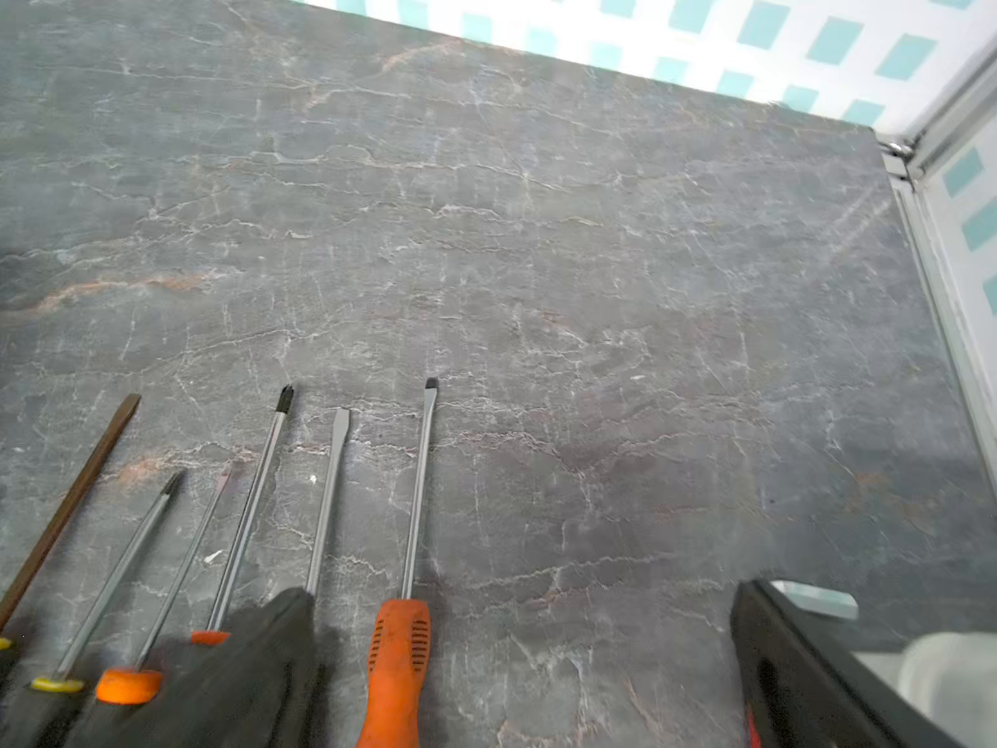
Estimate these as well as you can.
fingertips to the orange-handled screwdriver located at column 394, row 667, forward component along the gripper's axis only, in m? 0.034 meters in the pointing direction.
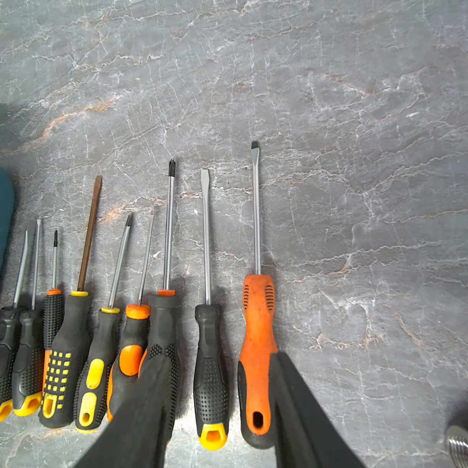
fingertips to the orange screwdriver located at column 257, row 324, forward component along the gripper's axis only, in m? 0.070 meters in the pointing direction.
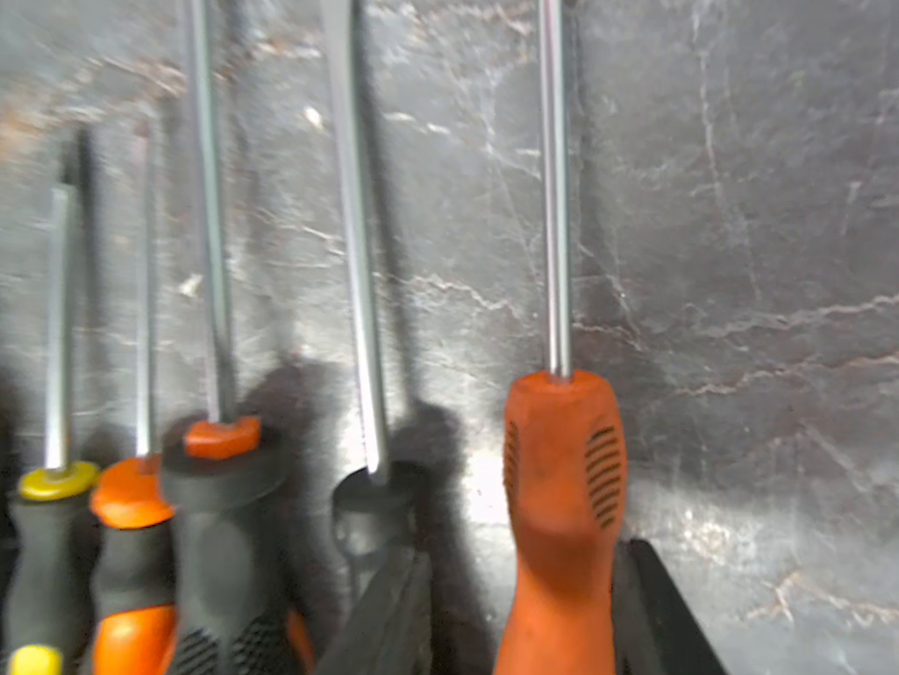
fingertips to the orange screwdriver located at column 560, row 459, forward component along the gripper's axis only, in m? 0.013 meters in the pointing direction.
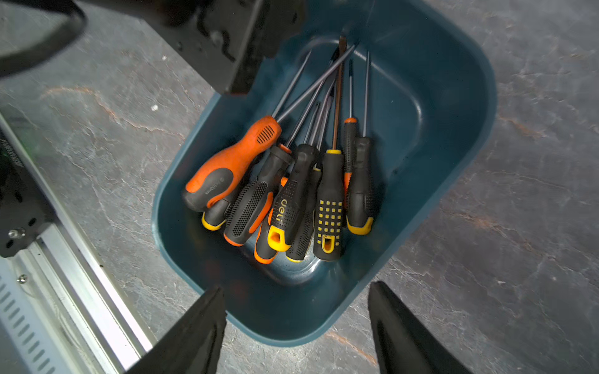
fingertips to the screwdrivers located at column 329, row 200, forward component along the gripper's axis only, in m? 0.099 meters in the pointing direction.
